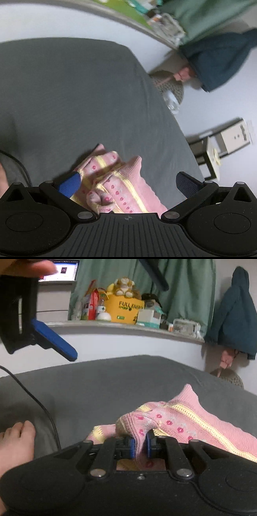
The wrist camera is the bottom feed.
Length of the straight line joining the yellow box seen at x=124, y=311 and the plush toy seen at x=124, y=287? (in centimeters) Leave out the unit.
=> 20.5
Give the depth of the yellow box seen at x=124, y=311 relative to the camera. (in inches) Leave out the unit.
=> 39.6
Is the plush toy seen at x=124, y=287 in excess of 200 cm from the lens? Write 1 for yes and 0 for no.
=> 0
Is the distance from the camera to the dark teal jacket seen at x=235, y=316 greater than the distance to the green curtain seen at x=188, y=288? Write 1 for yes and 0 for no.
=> 0
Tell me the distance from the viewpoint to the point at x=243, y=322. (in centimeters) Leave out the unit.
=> 89.4
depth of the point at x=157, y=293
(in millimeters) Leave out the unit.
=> 1360
